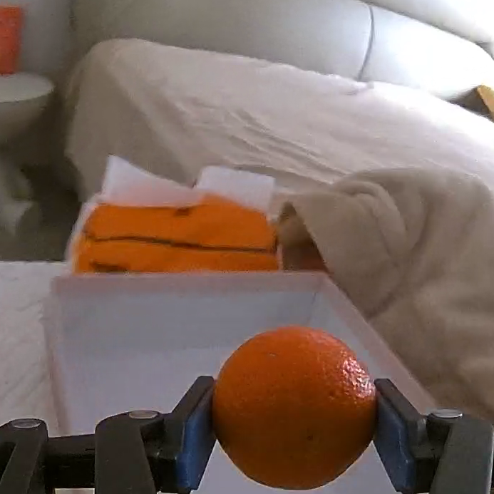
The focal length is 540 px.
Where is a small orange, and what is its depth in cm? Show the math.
Position in the image: (294, 397)
Edge pixels: (212, 407), (375, 407)
Apparent size = 375 - 212 = 163 px
Real size ~ 3.9 cm
Distance from the camera = focal length * real size / apparent size = 540 * 3.9 / 163 = 12.9 cm
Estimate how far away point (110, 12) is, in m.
1.23
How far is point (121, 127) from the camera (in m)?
0.93
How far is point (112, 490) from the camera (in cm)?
7.3
